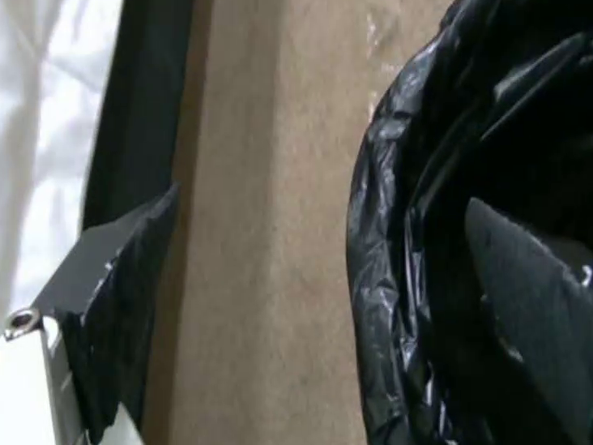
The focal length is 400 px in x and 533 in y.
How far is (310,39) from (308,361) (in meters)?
0.36

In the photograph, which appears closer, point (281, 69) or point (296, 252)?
point (296, 252)

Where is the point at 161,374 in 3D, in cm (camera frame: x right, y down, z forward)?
(-18.3, 15.4, 53.3)

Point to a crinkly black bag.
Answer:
[516,189]

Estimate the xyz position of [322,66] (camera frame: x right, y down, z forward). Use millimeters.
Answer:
(38, -173, 583)

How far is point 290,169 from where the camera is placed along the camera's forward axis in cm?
55.4

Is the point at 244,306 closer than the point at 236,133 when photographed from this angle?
Yes

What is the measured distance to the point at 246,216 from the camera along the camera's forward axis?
0.56 meters

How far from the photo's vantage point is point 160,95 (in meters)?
0.35

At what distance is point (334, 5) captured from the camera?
23.93 inches

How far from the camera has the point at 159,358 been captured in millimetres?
543

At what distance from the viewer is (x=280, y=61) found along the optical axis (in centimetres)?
61.7

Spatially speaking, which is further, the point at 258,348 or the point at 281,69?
the point at 281,69

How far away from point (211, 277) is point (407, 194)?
16.29 inches

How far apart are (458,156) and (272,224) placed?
14.66 inches

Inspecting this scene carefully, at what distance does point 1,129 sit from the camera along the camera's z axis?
0.537 ft

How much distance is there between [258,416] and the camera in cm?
47.2

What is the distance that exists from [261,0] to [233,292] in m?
0.39
